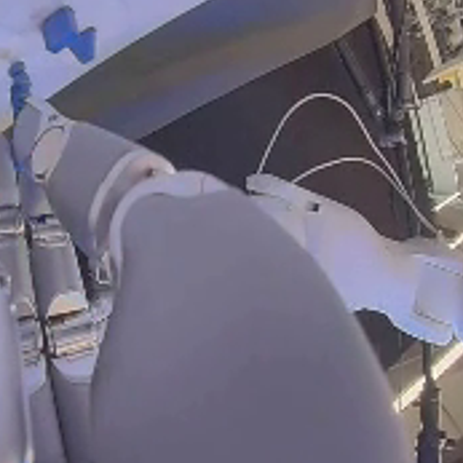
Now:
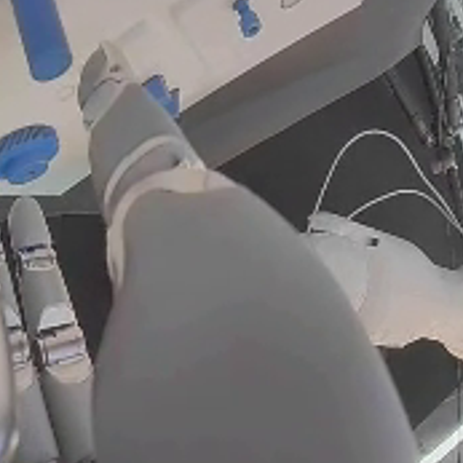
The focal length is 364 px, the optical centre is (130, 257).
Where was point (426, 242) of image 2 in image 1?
[372, 211]
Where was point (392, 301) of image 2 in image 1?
[333, 268]
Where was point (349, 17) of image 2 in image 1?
out of view
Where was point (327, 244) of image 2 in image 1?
[266, 206]
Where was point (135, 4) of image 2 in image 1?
out of view
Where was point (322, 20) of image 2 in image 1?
out of view
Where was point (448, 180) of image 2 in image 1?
[395, 154]
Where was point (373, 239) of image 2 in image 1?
[315, 204]
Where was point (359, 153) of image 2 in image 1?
[306, 117]
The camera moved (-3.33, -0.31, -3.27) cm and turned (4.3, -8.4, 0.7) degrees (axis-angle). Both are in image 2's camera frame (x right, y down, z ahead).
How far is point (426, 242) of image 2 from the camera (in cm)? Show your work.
Same point in image 1: (372, 211)
Lens distortion: too large to triangulate
Depth ≈ 61.9 cm
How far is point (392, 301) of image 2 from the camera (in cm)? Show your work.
Same point in image 1: (333, 268)
Lens distortion: too large to triangulate
Depth ≈ 35.4 cm
